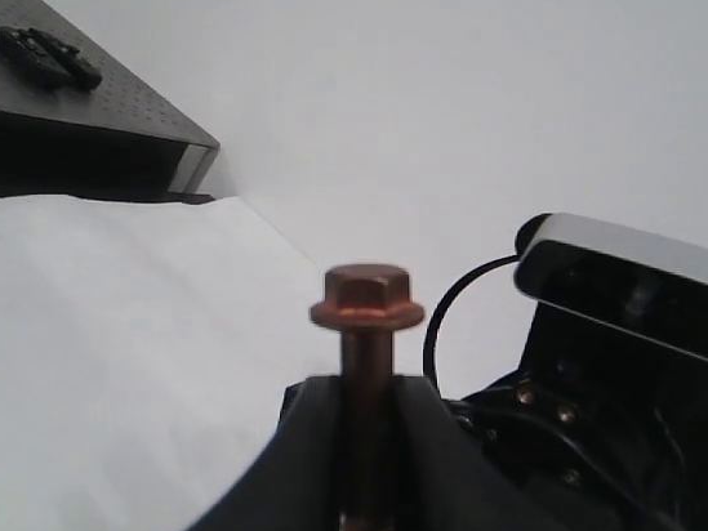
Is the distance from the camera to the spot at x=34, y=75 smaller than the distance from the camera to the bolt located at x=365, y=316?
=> no
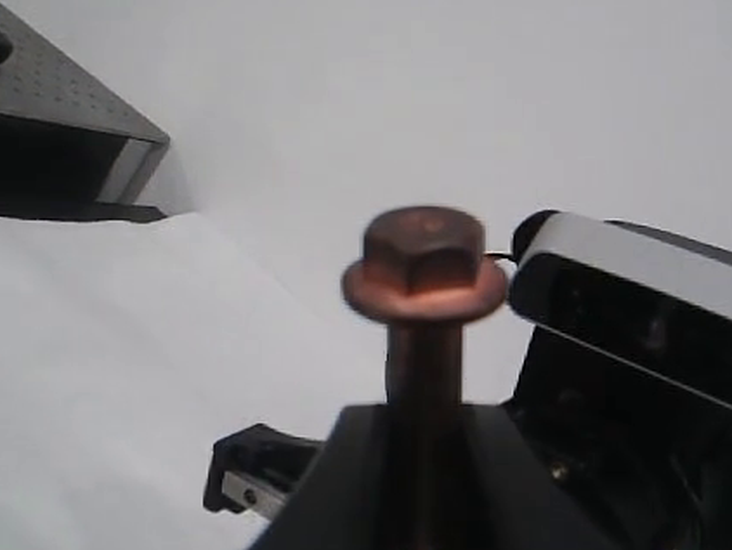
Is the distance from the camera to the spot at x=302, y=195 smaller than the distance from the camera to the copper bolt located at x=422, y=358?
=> no
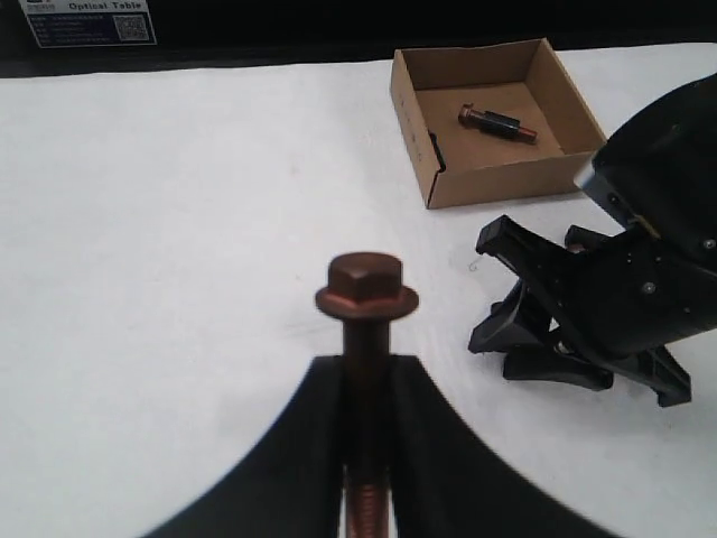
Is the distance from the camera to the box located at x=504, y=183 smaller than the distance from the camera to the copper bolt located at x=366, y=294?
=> no
